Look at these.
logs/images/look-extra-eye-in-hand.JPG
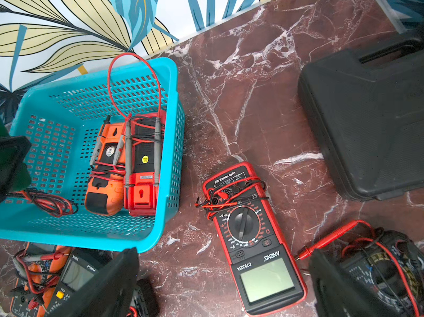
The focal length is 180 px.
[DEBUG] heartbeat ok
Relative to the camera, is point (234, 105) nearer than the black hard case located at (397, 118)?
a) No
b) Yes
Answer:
a
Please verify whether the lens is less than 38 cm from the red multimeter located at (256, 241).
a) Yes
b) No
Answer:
a
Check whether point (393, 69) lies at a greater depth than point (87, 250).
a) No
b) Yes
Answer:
a
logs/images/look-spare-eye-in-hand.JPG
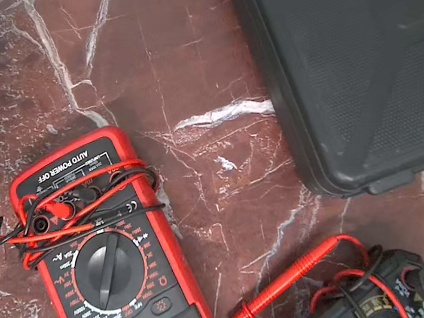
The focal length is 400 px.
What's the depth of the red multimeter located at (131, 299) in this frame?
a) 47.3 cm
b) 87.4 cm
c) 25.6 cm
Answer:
c
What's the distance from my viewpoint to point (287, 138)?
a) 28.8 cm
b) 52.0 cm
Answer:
a
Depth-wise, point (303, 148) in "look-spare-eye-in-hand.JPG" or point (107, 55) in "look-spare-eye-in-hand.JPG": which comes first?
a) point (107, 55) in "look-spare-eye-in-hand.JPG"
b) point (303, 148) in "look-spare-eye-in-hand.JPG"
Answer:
b
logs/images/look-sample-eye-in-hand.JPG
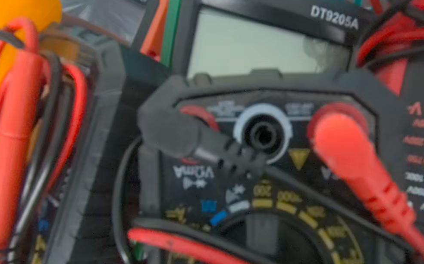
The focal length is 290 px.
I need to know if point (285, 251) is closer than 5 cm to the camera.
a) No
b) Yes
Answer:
a
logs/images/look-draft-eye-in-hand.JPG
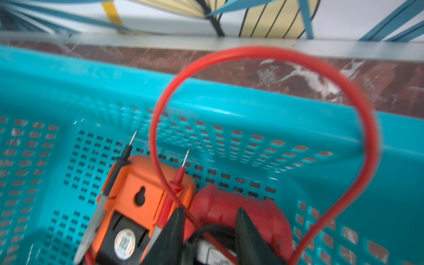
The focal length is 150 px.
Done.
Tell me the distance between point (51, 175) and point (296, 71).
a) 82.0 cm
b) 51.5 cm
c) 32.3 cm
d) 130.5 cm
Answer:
c
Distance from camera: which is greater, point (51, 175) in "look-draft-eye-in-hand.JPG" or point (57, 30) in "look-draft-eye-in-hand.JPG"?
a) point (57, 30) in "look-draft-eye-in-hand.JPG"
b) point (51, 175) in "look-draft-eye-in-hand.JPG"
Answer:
a
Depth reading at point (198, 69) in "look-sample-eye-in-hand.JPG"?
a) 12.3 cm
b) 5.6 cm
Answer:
a
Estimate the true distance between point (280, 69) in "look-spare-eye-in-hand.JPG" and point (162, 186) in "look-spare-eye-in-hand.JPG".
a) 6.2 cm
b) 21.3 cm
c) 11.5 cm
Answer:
c
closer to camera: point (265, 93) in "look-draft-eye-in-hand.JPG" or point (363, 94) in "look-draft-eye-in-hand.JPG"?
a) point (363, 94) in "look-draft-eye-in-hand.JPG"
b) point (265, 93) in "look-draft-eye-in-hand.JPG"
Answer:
b
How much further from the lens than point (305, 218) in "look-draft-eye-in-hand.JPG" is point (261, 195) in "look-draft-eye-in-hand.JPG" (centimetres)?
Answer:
2.6 cm
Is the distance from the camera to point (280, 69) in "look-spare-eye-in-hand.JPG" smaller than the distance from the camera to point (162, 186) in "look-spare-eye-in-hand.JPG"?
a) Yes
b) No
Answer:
a
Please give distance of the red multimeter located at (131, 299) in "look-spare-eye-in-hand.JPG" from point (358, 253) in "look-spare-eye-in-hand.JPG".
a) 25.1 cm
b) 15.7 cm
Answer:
b
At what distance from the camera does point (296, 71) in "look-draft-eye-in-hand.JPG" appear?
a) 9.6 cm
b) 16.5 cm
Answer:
b
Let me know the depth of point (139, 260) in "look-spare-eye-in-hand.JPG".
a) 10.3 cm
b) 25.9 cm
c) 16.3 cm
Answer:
b
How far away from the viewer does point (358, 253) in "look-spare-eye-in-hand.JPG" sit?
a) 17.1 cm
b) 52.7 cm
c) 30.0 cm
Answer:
c
